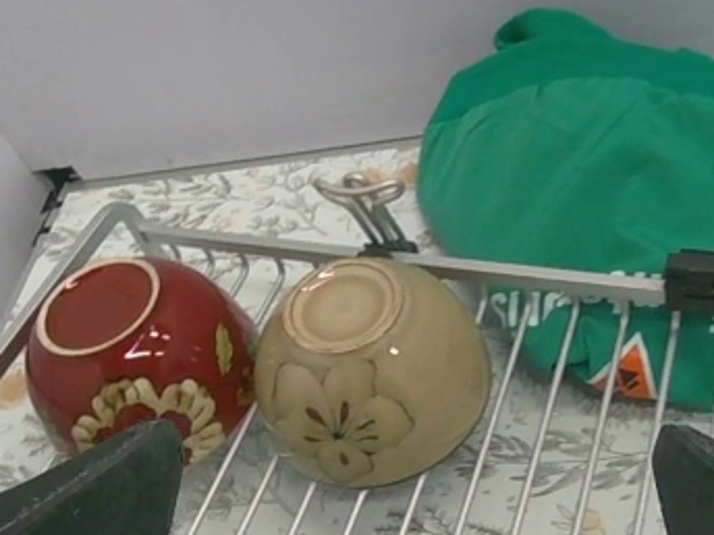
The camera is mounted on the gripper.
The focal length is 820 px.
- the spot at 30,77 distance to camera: 620 millimetres.
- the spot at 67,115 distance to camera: 640 millimetres.
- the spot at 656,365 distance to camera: 365 millimetres.
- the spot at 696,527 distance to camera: 123 millimetres.
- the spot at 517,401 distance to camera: 412 millimetres.
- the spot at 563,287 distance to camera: 373 millimetres.
